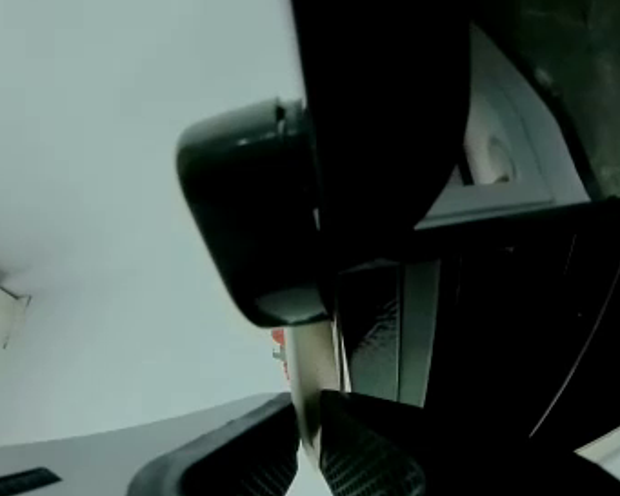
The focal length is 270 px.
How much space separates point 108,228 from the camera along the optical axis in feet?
2.861

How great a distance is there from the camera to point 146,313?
876 mm

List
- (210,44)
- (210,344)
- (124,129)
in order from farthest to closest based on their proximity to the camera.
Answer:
(210,344)
(124,129)
(210,44)

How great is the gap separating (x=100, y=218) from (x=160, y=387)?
23.89 inches

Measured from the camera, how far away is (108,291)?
96.8 centimetres

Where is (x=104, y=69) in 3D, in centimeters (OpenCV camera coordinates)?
(-47.1, -41.3, 48.7)

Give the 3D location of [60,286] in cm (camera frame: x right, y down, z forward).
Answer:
(-119.6, 17.2, 105.2)

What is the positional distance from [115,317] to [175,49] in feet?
2.984

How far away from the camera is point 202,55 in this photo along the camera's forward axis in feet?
1.678

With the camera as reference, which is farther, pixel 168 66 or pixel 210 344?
pixel 210 344

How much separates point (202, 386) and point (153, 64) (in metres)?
0.832

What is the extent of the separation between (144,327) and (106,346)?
7.35 inches

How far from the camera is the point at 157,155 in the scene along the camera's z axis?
0.689m

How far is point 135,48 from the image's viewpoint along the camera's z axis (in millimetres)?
468

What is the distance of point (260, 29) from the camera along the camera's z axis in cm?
48.6

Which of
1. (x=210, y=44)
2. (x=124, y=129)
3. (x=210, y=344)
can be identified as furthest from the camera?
(x=210, y=344)

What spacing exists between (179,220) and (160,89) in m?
0.452

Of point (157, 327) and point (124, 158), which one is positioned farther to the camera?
point (157, 327)

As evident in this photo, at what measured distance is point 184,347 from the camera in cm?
78.2

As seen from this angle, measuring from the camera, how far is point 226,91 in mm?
586

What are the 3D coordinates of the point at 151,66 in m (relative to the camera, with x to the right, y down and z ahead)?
(-0.354, -0.409, 0.507)

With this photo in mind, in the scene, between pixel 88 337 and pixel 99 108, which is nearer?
pixel 99 108

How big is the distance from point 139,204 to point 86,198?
0.188 m
